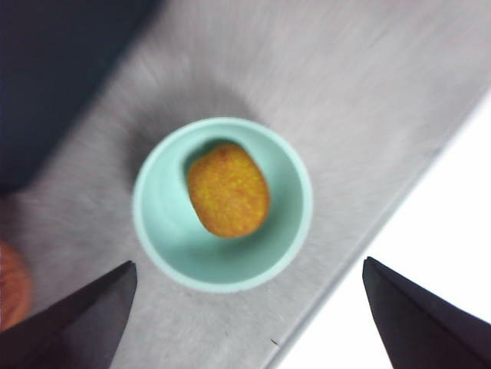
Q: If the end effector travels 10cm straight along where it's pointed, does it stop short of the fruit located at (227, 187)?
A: yes
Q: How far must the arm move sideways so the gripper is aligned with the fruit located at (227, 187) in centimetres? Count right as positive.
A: -1.8
